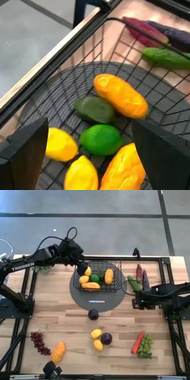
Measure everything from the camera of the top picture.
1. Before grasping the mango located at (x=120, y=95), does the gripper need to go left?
nope
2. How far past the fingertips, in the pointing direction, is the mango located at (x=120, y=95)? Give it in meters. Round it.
0.19 meters
